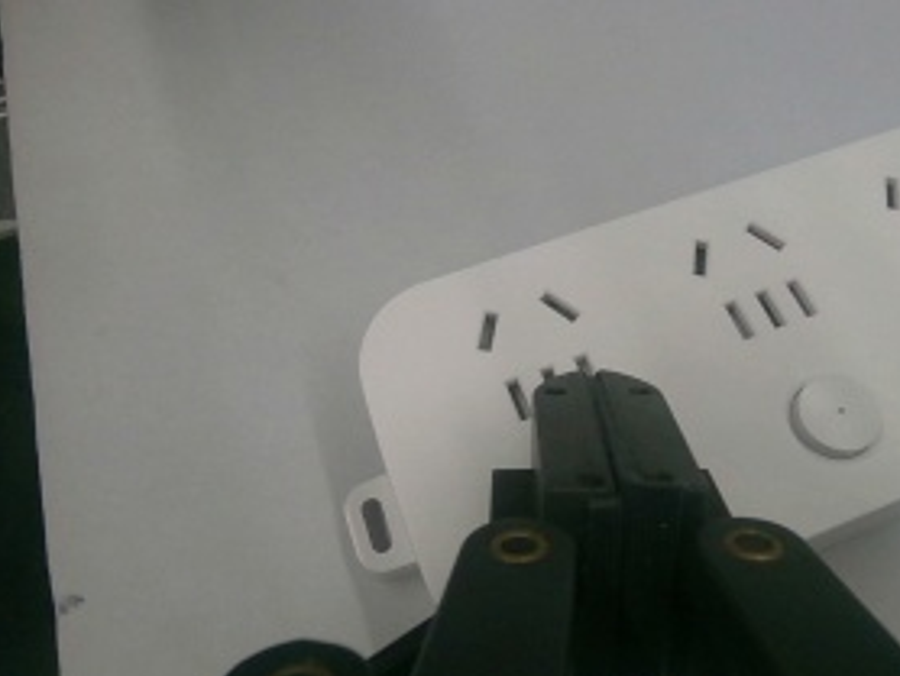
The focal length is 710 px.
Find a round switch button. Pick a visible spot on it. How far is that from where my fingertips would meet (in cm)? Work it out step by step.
Where the fingertips would meet: at (569, 428), depth ~ 11.2 cm
Round switch button: at (836, 415), depth ~ 11.7 cm
Ahead = object depth - fingertip depth = 11.7 - 11.2 = 0.5 cm
Right of the fingertips ~ 4.5 cm
Down from the fingertips ~ -0.2 cm
Straight-line distance = sqrt(ahead**2 + right**2 + down**2) = sqrt(0.5**2 + 4.5**2 + (-0.2)**2) = 4.5 cm
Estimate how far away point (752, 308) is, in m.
0.13
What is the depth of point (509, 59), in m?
0.20
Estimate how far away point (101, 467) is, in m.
0.15
